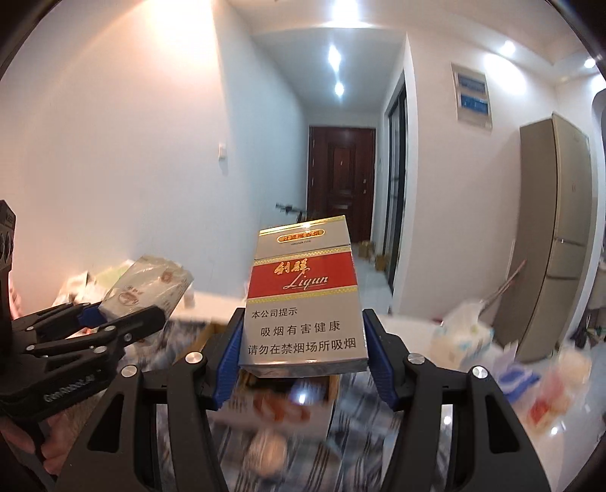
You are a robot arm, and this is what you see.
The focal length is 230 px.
<question>how far away is the spot at pixel (294,133) from the spot at pixel (386,163)
I need it in m. Digits only.</question>
<answer>1.4</answer>
<question>how far is it the spot at pixel (400,217) to the spot at pixel (491,198)
I need it in m. Digits only.</question>
<answer>1.2</answer>
<question>quick q: the spot at pixel (392,238) under 4 metres from the cam?</question>
<answer>Yep.</answer>
<question>Let me know the depth of the spot at pixel (386,163). I need it in m. Digits only.</question>
<answer>3.1</answer>
<question>For the spot at pixel (400,217) and the spot at pixel (294,133), whose distance to the camera is larger?</question>
<answer>spot at pixel (294,133)</answer>
